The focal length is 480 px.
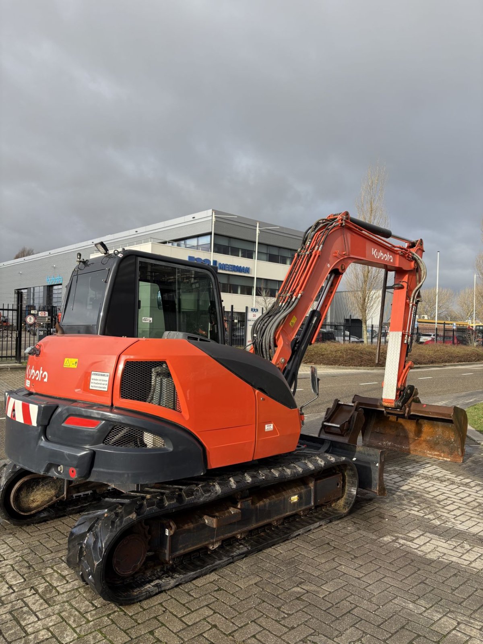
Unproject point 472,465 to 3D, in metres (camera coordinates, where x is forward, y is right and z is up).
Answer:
(6.99, 3.34, -2.08)

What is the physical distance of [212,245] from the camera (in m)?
39.5

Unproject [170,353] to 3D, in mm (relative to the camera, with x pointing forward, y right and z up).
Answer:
(3588, -529, -234)

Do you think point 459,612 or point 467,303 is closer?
point 459,612

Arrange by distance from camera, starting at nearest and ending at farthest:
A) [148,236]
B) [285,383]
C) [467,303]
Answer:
1. [285,383]
2. [148,236]
3. [467,303]

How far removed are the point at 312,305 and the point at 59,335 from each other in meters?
2.67

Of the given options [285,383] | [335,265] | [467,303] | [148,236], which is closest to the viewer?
[285,383]

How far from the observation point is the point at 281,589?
3.51 metres

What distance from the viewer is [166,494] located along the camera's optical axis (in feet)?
11.6

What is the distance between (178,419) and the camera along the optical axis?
3551 millimetres

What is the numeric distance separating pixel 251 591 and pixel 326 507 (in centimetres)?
176

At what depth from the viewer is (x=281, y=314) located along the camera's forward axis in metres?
5.07

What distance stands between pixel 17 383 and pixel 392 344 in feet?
36.0

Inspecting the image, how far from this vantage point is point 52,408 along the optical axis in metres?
3.65

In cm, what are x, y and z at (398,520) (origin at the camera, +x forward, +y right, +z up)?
(493, 160, -202)

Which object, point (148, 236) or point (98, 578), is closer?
point (98, 578)

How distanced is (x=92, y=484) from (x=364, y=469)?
9.43 feet

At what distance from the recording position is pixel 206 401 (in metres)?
3.71

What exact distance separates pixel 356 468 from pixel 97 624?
9.82 feet

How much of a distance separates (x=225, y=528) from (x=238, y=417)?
887 millimetres

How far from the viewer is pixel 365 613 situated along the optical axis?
324 centimetres

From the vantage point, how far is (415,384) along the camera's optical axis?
17.8 meters

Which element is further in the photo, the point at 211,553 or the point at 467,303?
the point at 467,303
